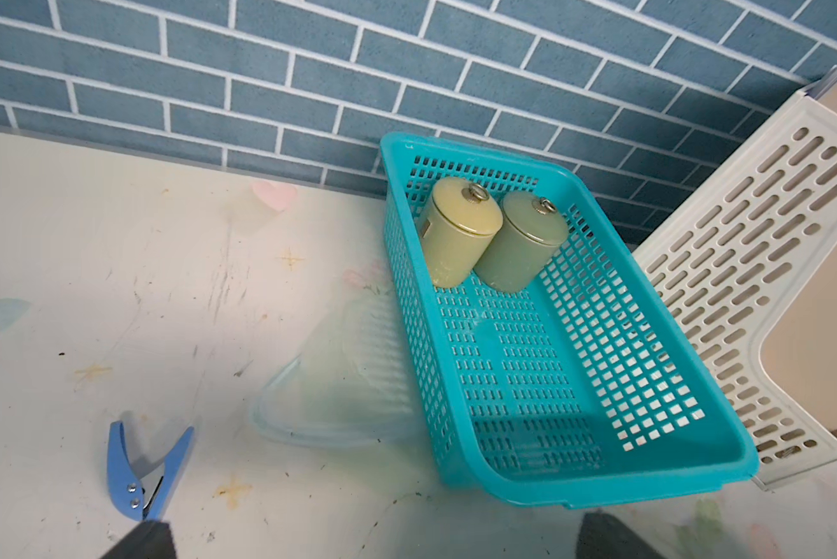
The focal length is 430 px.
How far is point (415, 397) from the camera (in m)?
0.393
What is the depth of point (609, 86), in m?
0.512
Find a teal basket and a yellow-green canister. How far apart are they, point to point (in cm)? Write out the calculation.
Teal basket: at (577, 410), depth ~ 43.8 cm
Yellow-green canister: at (535, 230), depth ~ 45.3 cm
Offset across the image ~ 17.8 cm
Depth offset = 45.3 - 43.8 = 1.5 cm
Distance = sqrt(offset across the image**2 + depth offset**2) = sqrt(17.8**2 + 1.5**2) = 17.9 cm
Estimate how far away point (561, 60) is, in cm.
48.2
